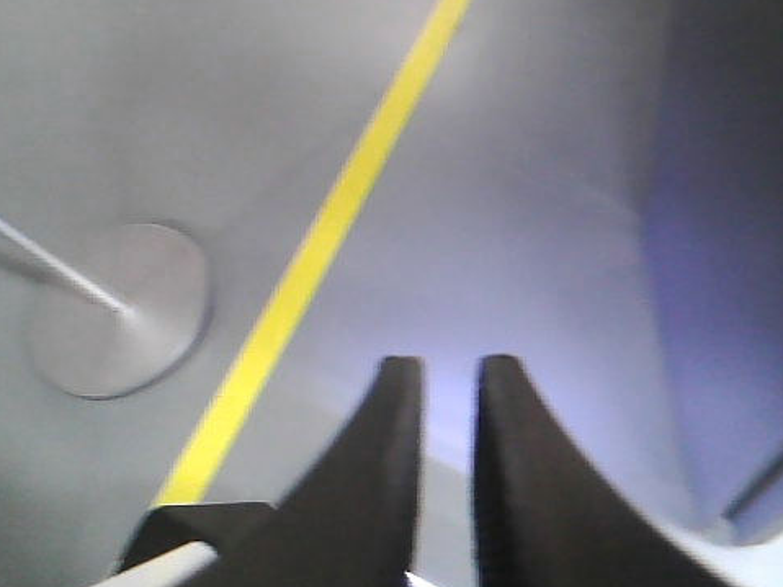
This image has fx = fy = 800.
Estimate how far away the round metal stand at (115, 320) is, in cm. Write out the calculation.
True size ≈ 28.6 cm
Edge pixels: (51, 379), (196, 247)
Size in pixels = √((196 − 51)² + (379 − 247)²) = 196 px
Distance = focal length × true size / size in pixels = 800 × 28.6 / 196 = 116.7 cm
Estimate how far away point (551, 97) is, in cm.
128.3
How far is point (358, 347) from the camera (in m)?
1.141
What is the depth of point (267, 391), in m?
1.139
